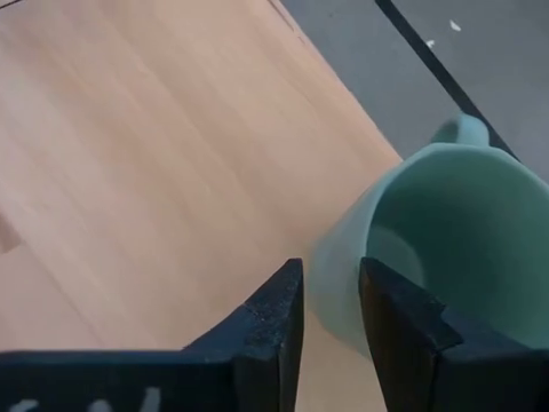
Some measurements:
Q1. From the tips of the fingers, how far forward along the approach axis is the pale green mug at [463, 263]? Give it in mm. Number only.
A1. 74

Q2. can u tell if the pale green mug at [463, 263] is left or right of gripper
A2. right

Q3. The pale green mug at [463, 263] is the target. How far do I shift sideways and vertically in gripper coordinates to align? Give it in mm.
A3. 75 right, 39 down

